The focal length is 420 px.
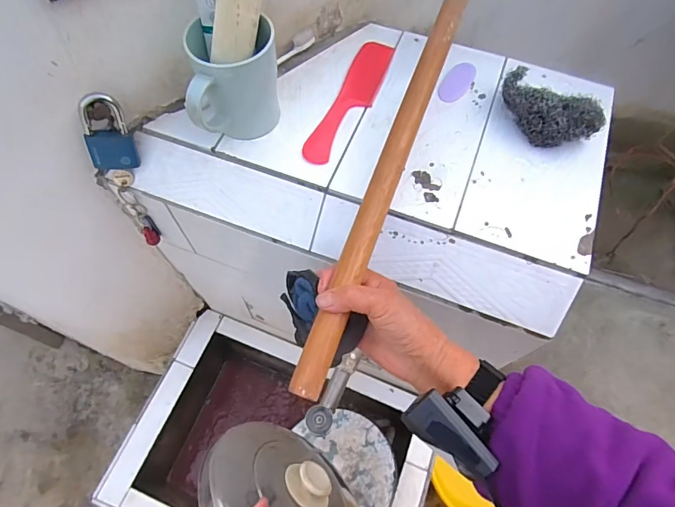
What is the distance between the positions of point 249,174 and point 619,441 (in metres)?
0.408

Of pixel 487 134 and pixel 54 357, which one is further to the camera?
pixel 54 357

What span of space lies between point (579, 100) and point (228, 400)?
3.163 feet

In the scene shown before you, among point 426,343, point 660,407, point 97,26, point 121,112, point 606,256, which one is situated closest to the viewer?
point 426,343

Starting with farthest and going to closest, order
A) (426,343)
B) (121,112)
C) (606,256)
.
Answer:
1. (606,256)
2. (121,112)
3. (426,343)

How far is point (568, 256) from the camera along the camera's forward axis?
16.83 inches

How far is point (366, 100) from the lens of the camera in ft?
1.684

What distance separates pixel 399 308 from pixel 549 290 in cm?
17.9

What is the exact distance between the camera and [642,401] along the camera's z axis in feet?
3.818

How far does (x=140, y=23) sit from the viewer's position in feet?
1.362

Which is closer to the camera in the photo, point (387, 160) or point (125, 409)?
point (387, 160)

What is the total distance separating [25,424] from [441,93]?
4.569 feet

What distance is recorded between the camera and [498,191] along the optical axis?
45.8cm

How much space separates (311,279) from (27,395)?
126.0 cm

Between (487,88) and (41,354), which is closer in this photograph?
(487,88)

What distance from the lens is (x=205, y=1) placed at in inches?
15.84

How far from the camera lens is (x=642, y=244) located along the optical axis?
4.417ft

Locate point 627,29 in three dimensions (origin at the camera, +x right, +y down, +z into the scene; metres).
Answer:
(0.846, -0.653, 1.251)

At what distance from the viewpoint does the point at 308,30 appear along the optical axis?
52.8 cm

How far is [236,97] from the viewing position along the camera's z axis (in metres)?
0.435

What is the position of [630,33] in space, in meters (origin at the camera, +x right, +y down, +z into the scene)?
(0.856, -0.640, 1.248)

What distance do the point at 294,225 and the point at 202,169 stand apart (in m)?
0.124

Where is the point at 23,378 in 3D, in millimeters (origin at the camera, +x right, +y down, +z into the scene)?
(-923, 368, 1232)
